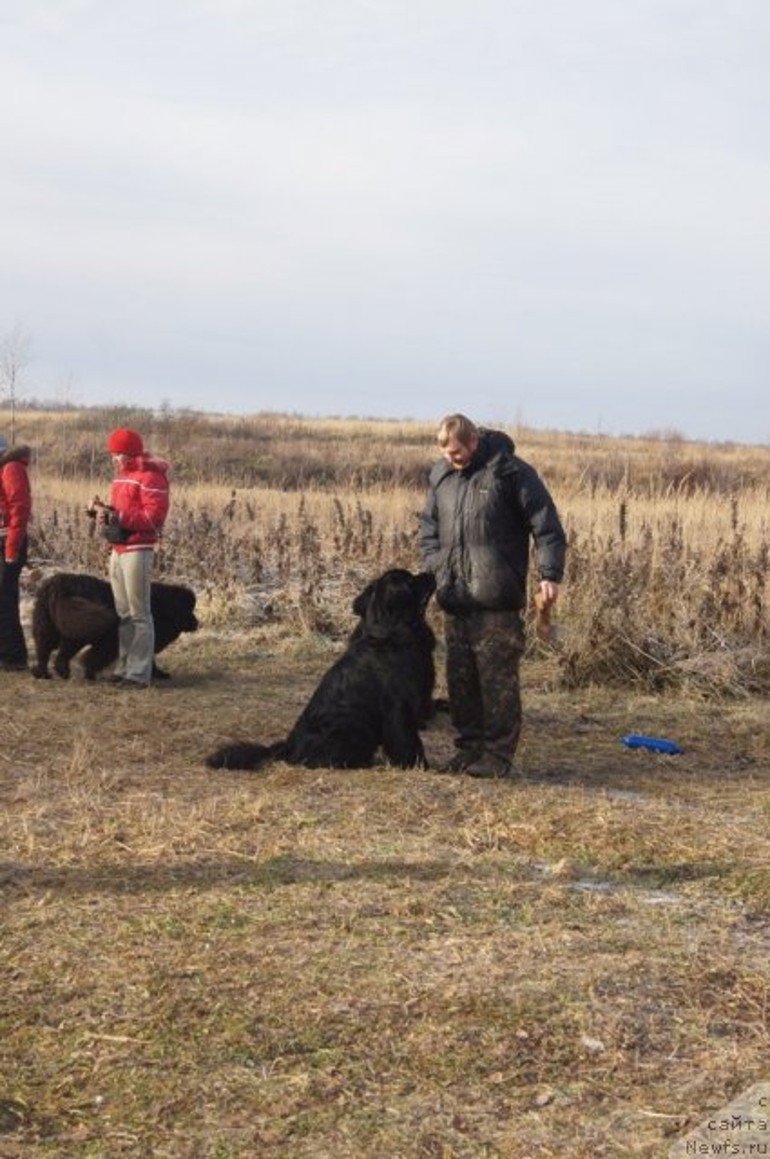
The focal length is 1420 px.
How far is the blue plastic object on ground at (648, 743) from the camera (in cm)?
873.4
